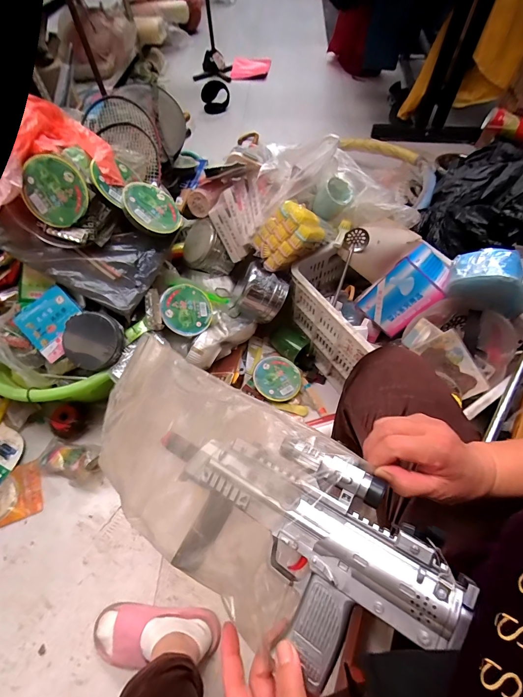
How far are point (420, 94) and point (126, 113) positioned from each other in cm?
134.3

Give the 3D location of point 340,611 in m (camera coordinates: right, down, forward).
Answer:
(0.064, 0.214, 0.264)

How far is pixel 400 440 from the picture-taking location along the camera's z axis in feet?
0.960

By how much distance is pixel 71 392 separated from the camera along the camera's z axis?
757 mm

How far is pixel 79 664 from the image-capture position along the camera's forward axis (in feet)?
2.123

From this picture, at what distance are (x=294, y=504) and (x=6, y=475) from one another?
86.8 cm

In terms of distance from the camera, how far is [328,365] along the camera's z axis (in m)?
0.961

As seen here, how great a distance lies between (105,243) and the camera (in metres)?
0.772

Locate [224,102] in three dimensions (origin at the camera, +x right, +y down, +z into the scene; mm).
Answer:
(-197, -1302, 1713)

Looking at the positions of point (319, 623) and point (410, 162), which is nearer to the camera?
point (319, 623)

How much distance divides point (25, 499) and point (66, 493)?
0.102 meters

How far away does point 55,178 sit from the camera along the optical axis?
2.169 ft

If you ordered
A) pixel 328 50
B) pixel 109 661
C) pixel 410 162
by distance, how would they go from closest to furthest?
pixel 109 661, pixel 410 162, pixel 328 50

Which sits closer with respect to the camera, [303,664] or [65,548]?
[303,664]

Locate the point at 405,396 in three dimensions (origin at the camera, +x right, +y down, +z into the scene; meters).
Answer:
(0.207, 0.070, 0.464)

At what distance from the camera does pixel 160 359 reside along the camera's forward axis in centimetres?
45.5

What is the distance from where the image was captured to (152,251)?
784 mm

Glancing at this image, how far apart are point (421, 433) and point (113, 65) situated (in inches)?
85.15

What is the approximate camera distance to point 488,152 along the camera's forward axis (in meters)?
1.055

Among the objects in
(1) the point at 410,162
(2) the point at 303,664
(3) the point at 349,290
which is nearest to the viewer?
(2) the point at 303,664

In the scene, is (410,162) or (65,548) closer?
(65,548)

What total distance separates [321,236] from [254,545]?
71.8cm

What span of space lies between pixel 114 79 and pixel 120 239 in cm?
143.2
